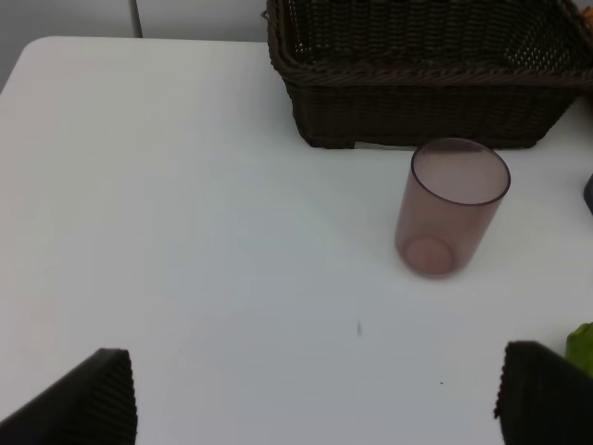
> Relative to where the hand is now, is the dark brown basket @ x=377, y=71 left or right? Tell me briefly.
Right!
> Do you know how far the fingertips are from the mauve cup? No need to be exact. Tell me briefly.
About 33 cm straight-line.
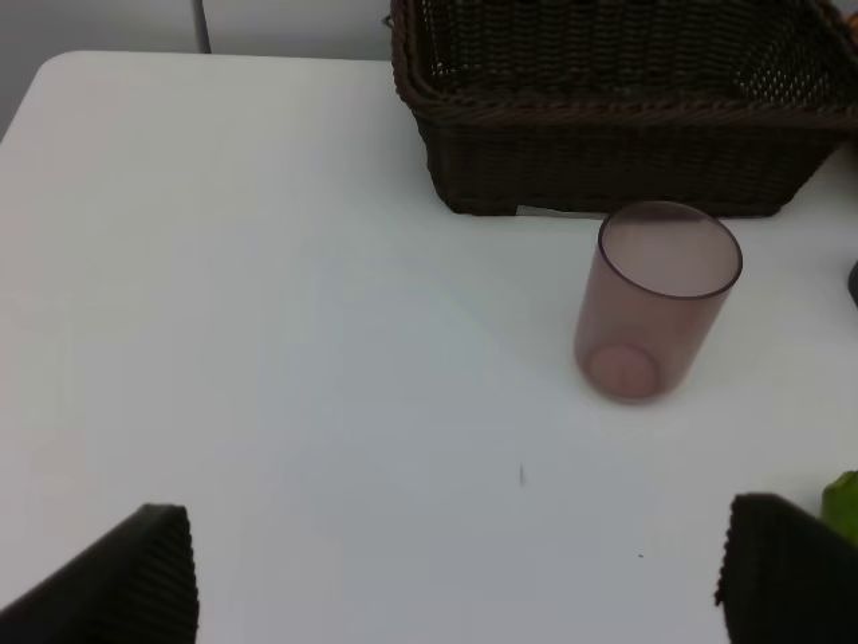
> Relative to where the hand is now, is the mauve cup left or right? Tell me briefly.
Right!
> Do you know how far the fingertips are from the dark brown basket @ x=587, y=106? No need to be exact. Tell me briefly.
About 38 cm straight-line.
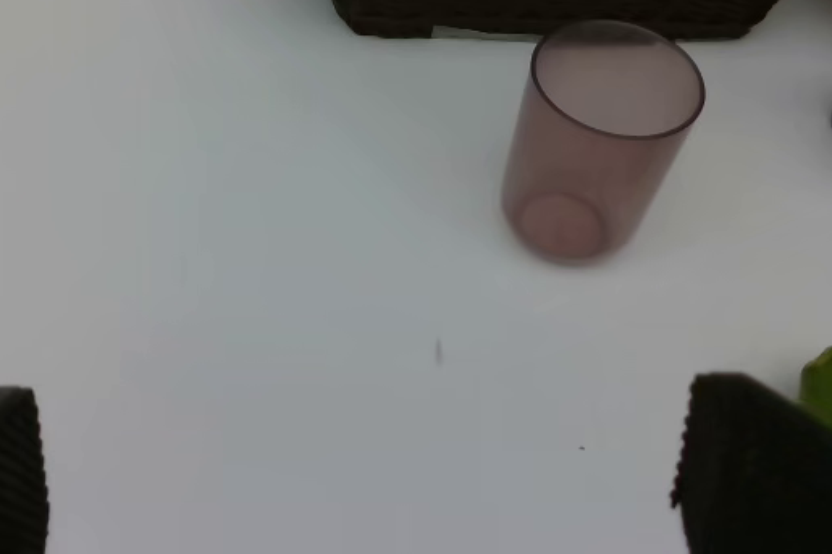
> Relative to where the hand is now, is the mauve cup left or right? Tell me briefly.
Right!
